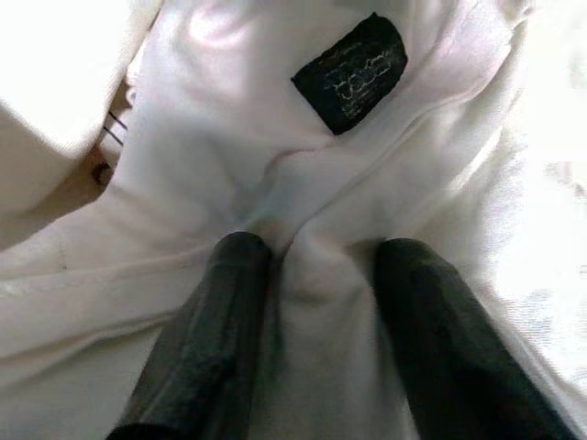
Q: What is the depth value of pixel <295, 252> in millimetres? A rough figure will do. Digits only.
A: 93
Q: need distance pixel <37, 382> to the white garment at pixel <304, 166>
Use millimetres. A rough figure will do. Digits only.
A: 81
Q: Estimate how far from the lens pixel <37, 382> is. Use millimetres. A rough figure will do. Digits only.
A: 85
Q: How far does the camera sit from the white garment at pixel <304, 166> in millimetres? A rough figure will do. Digits only.
A: 97
Q: How far is pixel <433, 42> away from pixel <525, 192> in millimetres? A rough figure will do. Digits only.
A: 47
Q: What distance separates pixel <433, 42> from the camera in millimetres? A rough figure will do. Digits only.
A: 97
